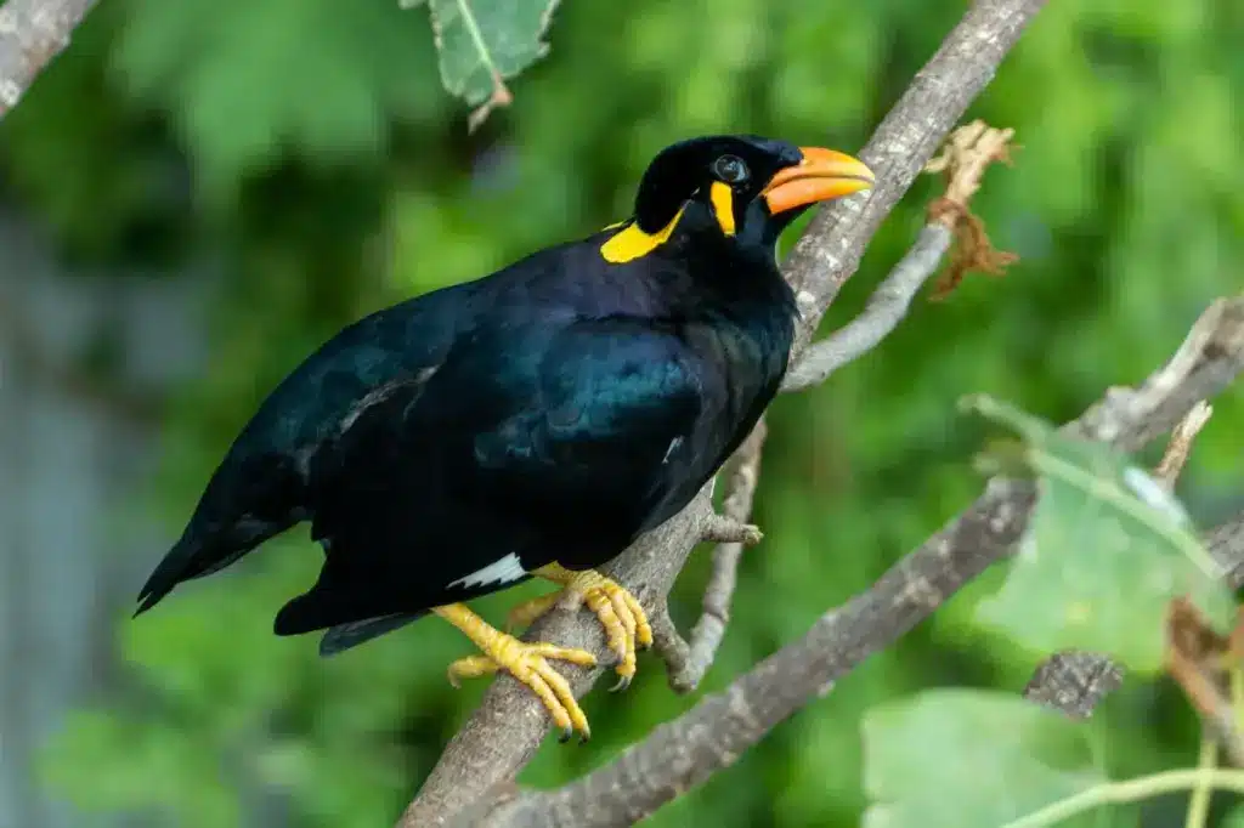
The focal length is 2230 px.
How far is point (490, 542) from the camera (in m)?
0.689
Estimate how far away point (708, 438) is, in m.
0.683
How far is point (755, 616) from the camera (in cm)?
97.5
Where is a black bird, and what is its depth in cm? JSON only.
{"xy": [524, 419], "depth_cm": 67.7}
